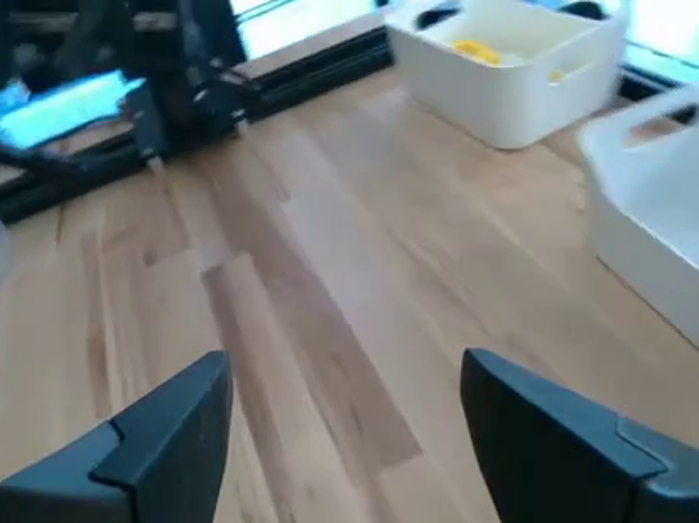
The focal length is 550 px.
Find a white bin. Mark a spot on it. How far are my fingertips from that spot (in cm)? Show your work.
Where the fingertips would meet: at (354, 371), depth ≈ 10.9 cm
White bin: at (514, 100), depth ≈ 44.0 cm
Ahead = object depth − fingertip depth = 44.0 − 10.9 = 33.1 cm
Right of the fingertips ≈ 16.1 cm
Down from the fingertips ≈ -16.2 cm
Straight-line distance = √(ahead² + right² + down²) = √(33.1² + 16.1² + (-16.2)²) = 40.2 cm
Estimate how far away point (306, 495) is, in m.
0.30
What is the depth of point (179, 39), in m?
0.41
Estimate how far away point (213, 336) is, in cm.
40.9
